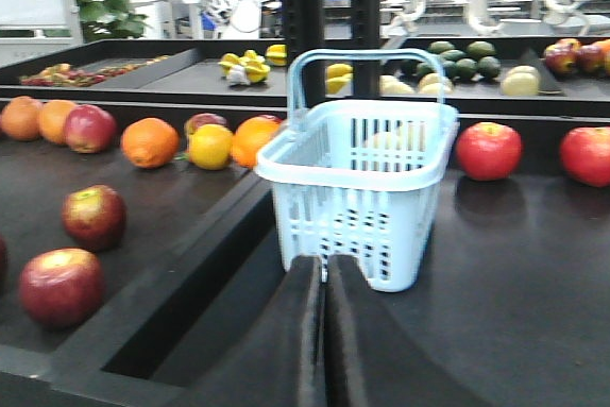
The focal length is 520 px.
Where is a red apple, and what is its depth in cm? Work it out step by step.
Pixel: (489, 147)
Opposite edges: (456, 151), (522, 151)
Span in pixels = 522 - 456 = 66 px
Real span: about 9.8 cm
Distance from the camera = focal length * real span / span in pixels = 520 * 9.8 / 66 = 77.2 cm
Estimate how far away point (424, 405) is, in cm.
6.4
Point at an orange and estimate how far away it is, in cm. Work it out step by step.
Pixel: (149, 141)
Opposite edges: (124, 155), (176, 130)
Span in pixels = sqrt((176 - 124)^2 + (155 - 130)^2) = 58 px
Real span: about 10.0 cm
Distance from the camera = focal length * real span / span in pixels = 520 * 10.0 / 58 = 89.7 cm
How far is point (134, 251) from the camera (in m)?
0.69
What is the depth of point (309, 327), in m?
0.09
